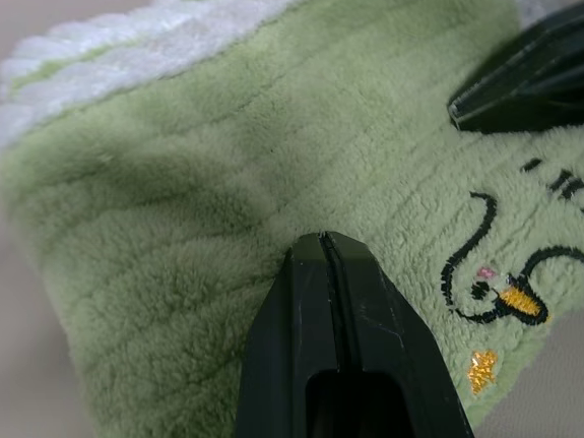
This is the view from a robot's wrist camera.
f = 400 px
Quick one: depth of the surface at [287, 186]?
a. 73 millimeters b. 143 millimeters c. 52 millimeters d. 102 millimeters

d.

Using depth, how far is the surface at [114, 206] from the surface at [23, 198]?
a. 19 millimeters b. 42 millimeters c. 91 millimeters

a.

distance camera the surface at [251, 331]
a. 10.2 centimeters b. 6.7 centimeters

b.

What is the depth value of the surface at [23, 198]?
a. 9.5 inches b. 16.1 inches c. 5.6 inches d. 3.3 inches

d.

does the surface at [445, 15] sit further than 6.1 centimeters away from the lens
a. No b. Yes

b.

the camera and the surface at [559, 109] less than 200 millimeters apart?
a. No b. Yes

b.

